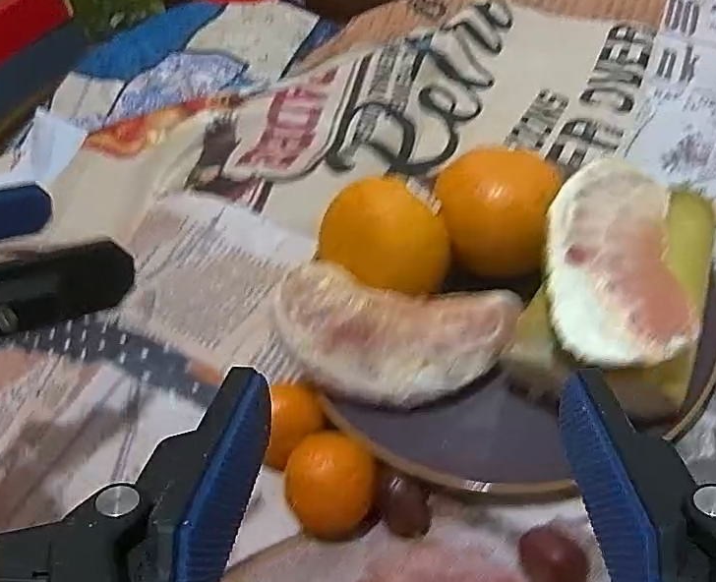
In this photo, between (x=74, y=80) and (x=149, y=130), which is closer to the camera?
(x=149, y=130)

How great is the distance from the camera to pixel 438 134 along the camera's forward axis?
398mm

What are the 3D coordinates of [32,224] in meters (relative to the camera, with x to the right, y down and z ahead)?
(-0.115, -0.021, 0.192)

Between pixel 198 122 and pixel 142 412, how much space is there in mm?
257

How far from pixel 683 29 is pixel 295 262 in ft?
1.301

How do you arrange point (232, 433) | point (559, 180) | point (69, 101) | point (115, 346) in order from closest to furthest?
point (232, 433), point (559, 180), point (115, 346), point (69, 101)

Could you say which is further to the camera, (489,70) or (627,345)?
(489,70)

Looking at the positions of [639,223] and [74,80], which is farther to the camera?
[74,80]

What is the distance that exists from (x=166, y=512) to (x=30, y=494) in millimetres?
214

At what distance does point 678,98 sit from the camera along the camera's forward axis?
1.286 ft

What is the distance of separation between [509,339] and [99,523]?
19.9cm

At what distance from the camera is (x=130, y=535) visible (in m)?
0.074

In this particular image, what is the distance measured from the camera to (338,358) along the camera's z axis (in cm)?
23.6

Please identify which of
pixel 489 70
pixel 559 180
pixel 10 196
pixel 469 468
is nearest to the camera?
pixel 10 196

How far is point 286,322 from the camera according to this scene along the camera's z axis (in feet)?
0.771

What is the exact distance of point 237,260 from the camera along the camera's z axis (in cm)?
32.9

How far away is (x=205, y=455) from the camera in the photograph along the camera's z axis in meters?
0.091

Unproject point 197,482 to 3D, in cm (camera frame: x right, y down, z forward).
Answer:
(-2.4, 2.8, 8.4)

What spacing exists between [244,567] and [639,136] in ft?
1.150

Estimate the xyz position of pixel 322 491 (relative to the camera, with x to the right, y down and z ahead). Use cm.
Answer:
(-1.3, 6.9, 20.3)

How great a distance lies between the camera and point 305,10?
3.249 feet

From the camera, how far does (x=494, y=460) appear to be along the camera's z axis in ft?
0.713

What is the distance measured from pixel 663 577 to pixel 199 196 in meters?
0.344
